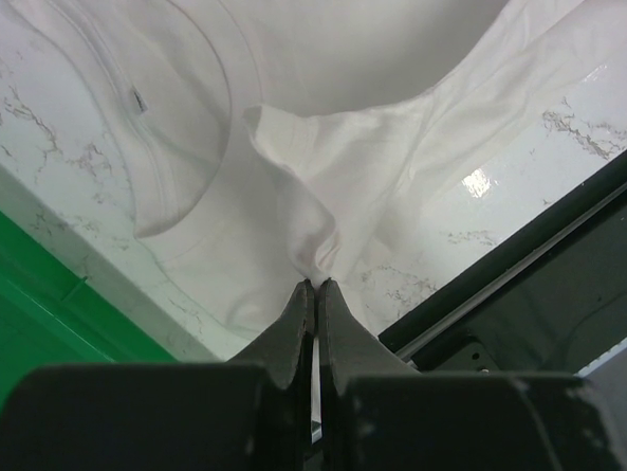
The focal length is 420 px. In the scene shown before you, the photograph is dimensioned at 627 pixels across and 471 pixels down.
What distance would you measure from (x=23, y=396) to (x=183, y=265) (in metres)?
0.257

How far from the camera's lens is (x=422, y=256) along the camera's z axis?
0.999 ft

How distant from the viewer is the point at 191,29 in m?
0.236

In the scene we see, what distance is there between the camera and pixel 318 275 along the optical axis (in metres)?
0.145

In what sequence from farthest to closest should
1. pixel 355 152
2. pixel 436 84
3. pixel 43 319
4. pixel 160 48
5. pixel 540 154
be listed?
pixel 540 154 → pixel 436 84 → pixel 160 48 → pixel 43 319 → pixel 355 152

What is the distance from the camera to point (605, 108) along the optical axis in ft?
0.933

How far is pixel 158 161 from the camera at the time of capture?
0.257 metres

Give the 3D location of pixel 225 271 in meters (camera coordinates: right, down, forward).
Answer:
(-0.060, 0.025, 0.287)

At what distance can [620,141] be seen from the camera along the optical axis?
29.5 cm

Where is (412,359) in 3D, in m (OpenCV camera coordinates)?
(0.081, 0.101, 0.335)

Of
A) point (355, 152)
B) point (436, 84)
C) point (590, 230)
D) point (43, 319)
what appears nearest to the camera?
point (355, 152)

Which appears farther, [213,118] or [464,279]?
[464,279]

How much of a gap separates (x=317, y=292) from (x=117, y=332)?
186 millimetres

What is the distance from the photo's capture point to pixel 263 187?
0.271 m

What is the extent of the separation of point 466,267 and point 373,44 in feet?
0.567

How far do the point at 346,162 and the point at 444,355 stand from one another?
21.6 centimetres

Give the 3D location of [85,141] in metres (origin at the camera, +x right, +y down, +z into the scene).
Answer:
(-0.136, -0.056, 0.248)

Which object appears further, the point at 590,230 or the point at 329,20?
the point at 590,230

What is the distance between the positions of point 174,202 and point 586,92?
28.7 cm

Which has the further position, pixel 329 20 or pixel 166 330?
pixel 166 330

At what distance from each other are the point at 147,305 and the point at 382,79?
0.217 metres

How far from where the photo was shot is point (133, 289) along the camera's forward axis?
0.283 metres

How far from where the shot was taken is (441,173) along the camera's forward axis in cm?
28.1
